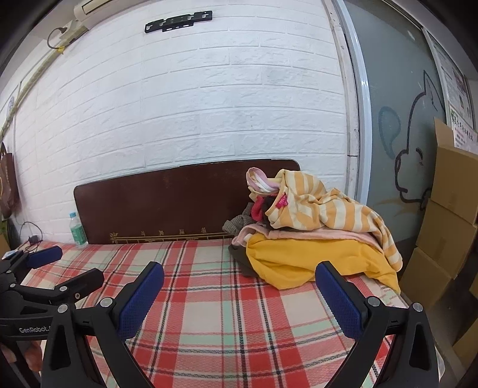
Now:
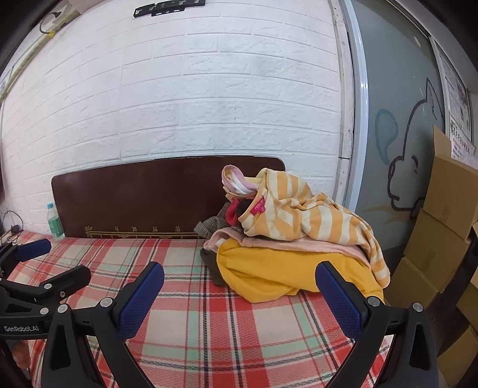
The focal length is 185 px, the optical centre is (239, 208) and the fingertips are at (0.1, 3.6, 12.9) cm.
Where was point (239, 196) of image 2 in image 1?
[264, 194]
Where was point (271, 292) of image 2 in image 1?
[297, 277]
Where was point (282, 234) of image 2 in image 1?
[304, 225]
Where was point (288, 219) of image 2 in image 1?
[308, 211]
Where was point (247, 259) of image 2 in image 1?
[274, 250]
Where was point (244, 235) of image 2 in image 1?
[270, 229]
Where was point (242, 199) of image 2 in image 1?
[266, 196]
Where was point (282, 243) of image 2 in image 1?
[304, 233]
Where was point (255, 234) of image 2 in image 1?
[281, 226]
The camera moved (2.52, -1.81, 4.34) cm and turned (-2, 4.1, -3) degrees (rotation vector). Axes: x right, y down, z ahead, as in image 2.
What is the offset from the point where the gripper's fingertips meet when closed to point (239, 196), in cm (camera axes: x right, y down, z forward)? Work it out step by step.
Match in image 1: (264, 194)
Lens distortion: too large to triangulate
Estimated depth ≈ 34.5 cm
Right of the camera = (x - centre x) × depth / focal length = (239 - 239) × 34.5 / 185 = 0.0 cm
Down from the camera = (y - centre y) × depth / focal length = (196 - 208) × 34.5 / 185 = -2.2 cm
From the fingertips = (right, down, depth) - fingertips = (0.0, -2.2, 34.5) - (0.1, 3.6, 12.9) = (-0.1, -5.8, 21.6) cm
Between the fingers? no
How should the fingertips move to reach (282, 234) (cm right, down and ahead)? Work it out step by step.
Match in image 1: (304, 225)
Lens distortion: small
With the camera's turn undone = (304, 225) rotated by (2, -4.1, 3) degrees = (289, 221)
Parallax in y = 221 - 234 = -13 px
Pixels from centre = 221 - 208 = 13 px
Depth = (focal length × move down - pixels from centre × move ahead) / parallax = (185 × (-1.81) - 13 × 4.34) / (-13) = (-334.85 - 56.42) / (-13) = -391.27 / (-13) = 30.1 cm
Right of the camera ≈ 7.1 cm
Down from the camera ≈ 4.4 cm
From the fingertips = (right, down, depth) - fingertips = (7.1, 4.4, 30.1) - (0.1, 3.6, 12.9) = (7.0, 0.8, 17.2) cm
Between the fingers? no
